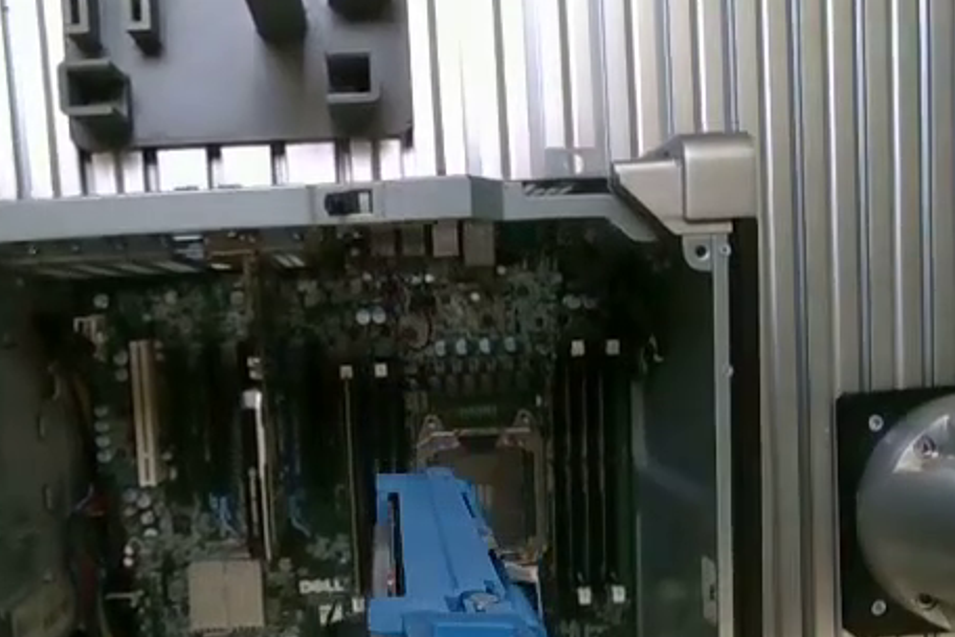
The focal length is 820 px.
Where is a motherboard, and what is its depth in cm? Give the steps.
Position in the image: (367, 380)
Opposite edges: (95, 486), (630, 450)
Size in pixels = √((630 - 95)² + (486 - 450)²) = 536 px
True size ≈ 32.2 cm
Distance = focal length · true size / size in pixels = 820 · 32.2 / 536 = 49.3 cm
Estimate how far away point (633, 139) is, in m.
0.501
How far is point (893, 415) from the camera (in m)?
0.509
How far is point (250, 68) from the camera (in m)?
0.491
